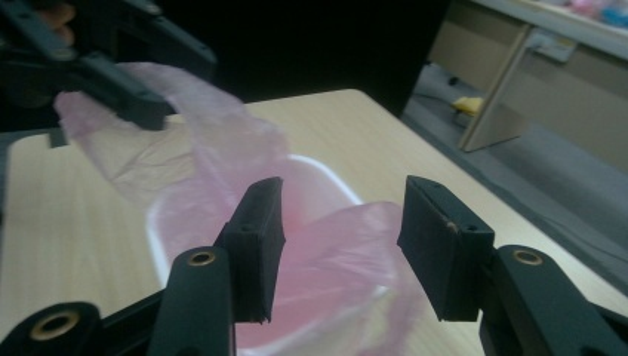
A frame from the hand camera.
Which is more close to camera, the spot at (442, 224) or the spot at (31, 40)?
The spot at (442, 224)
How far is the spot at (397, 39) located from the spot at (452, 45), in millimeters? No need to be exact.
582 millimeters
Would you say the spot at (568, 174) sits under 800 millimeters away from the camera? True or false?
False
